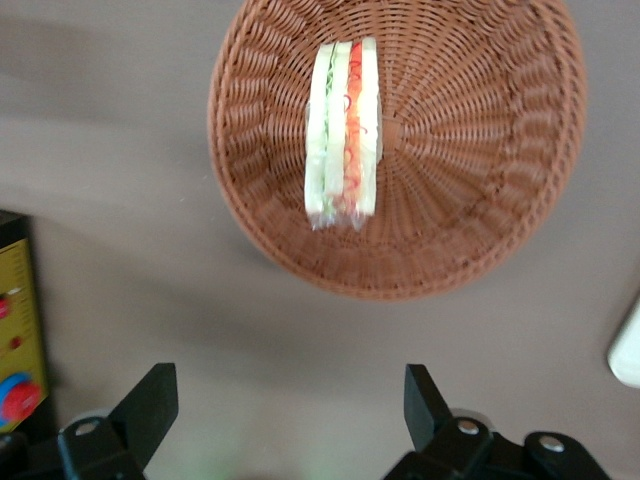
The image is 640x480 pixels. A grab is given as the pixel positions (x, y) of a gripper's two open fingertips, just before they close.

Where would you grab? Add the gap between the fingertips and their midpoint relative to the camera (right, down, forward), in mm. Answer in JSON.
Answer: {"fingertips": [[292, 132], [392, 132]], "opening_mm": 71, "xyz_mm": [14, -80, 276]}

